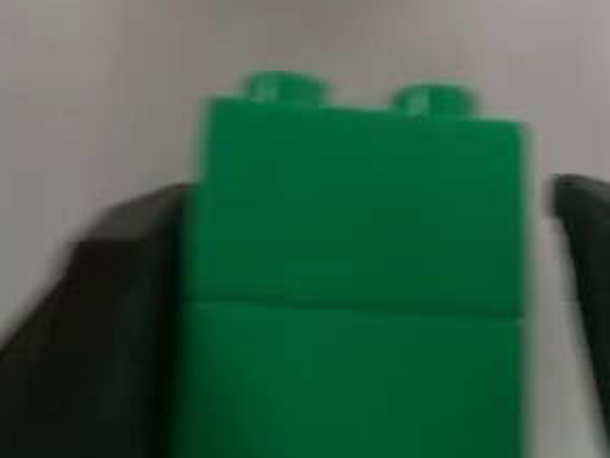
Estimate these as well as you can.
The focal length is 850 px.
Does the spot at 405,375 lie farther from the camera than the spot at 561,108?
a. No
b. Yes

a. No

Along the viewing direction, how far away is the spot at 397,142?
a. 0.087 m
b. 0.168 m

a. 0.087 m

Q: distance between the spot at 596,118 and the green block at 354,322?
a. 0.054 m
b. 0.113 m

a. 0.054 m

Give me the direct distance from the spot at 397,142 to the spot at 225,448.
a. 0.016 m
b. 0.034 m
c. 0.050 m
d. 0.023 m

b. 0.034 m

Any idea how far the spot at 469,105 is from the spot at 606,354?
a. 0.030 m
b. 0.017 m
c. 0.009 m
d. 0.005 m

a. 0.030 m

Which is further into the scene, the spot at 225,448 or the spot at 596,118?
a. the spot at 596,118
b. the spot at 225,448

a. the spot at 596,118

need distance the spot at 405,375 to the spot at 561,108
a. 0.052 m
b. 0.074 m

a. 0.052 m

How far back from the lens is the spot at 606,354?
a. 0.087 m
b. 0.123 m

a. 0.087 m

